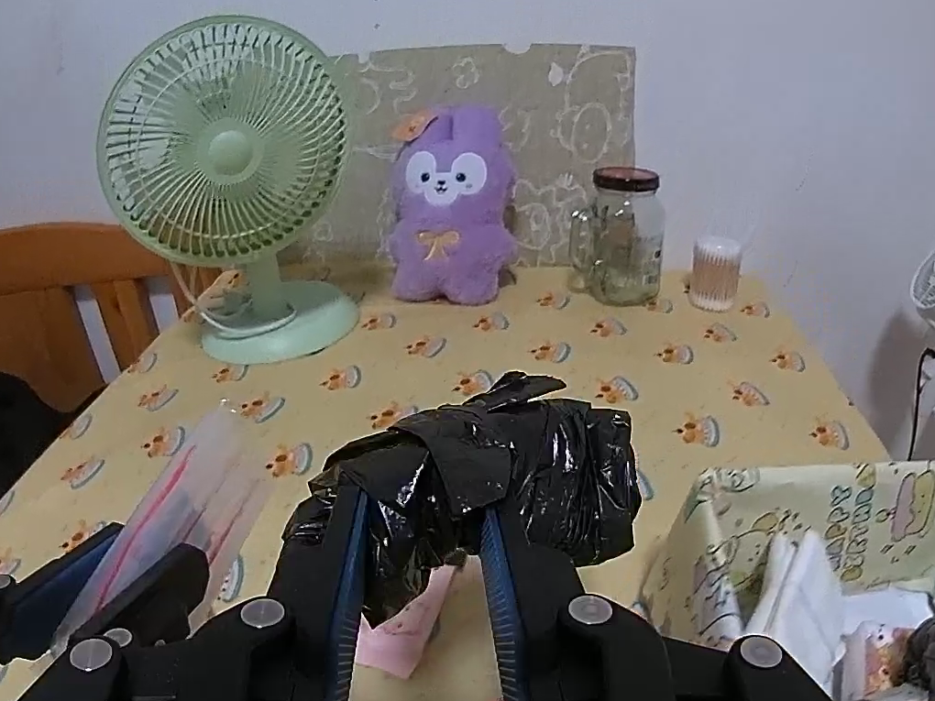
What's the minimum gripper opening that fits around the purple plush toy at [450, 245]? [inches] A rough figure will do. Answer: Roughly 5 in.
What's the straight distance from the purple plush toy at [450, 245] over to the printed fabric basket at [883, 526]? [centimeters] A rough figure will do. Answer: My estimate is 48 cm.
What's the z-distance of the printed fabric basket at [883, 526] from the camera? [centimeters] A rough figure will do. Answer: The camera is 20 cm from the printed fabric basket at [883, 526].
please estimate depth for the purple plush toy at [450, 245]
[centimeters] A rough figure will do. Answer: About 59 cm from the camera.
